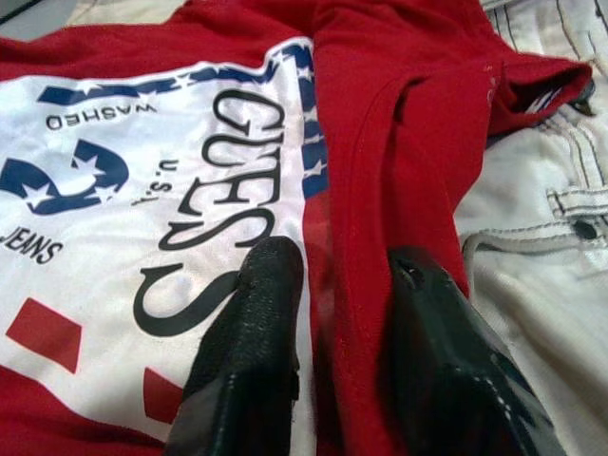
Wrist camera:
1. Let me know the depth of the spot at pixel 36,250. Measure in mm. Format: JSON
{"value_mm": 125}
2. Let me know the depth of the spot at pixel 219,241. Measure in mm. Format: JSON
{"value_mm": 124}
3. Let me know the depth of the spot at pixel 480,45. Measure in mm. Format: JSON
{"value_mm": 213}
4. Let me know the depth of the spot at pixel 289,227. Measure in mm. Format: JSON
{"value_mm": 119}
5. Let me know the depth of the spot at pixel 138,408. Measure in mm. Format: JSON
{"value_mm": 97}
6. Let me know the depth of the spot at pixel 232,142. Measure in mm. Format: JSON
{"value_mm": 175}
